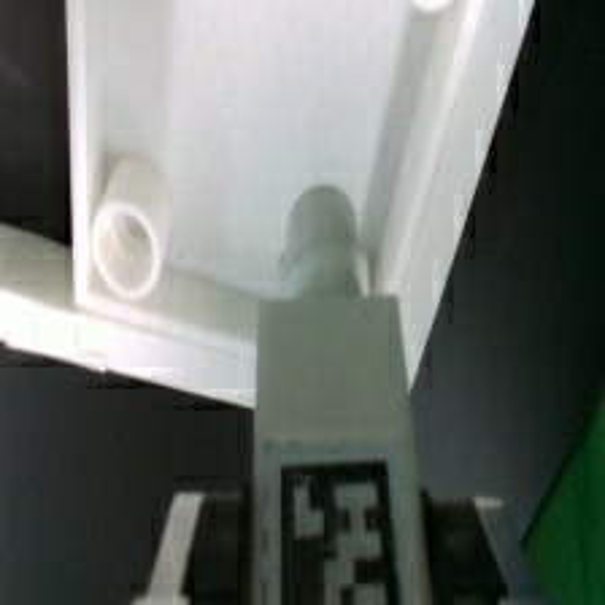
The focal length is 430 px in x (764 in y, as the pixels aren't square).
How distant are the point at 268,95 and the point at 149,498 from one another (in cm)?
21.6

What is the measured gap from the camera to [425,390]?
304mm

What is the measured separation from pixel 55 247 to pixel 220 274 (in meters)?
0.093

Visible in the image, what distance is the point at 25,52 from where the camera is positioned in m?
0.210

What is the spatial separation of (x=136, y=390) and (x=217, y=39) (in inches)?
6.15

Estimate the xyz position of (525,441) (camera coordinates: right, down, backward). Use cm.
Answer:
(16.7, 6.2, -32.7)

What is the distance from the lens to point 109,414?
11.93 inches

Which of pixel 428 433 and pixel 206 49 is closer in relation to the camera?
pixel 206 49

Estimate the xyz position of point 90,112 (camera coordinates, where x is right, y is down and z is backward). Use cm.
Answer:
(-10.4, -5.0, -20.5)

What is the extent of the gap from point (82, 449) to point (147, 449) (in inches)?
1.83

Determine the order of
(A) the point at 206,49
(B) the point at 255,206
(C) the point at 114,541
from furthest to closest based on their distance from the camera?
(C) the point at 114,541 → (B) the point at 255,206 → (A) the point at 206,49

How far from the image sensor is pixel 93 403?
0.298 metres

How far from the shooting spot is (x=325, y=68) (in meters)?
0.216

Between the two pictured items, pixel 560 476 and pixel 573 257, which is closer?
pixel 573 257

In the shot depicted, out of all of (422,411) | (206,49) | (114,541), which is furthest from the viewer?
(114,541)

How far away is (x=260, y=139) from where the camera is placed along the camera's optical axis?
22.9cm

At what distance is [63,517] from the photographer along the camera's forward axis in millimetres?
342

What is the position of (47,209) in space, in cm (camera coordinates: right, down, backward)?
(-14.5, -2.8, -23.9)

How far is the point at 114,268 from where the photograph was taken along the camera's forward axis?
22.8cm

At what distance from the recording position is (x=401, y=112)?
0.225m

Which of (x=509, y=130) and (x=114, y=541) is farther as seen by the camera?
(x=114, y=541)

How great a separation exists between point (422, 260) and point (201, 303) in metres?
0.125

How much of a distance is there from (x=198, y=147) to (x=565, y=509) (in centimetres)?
33.1
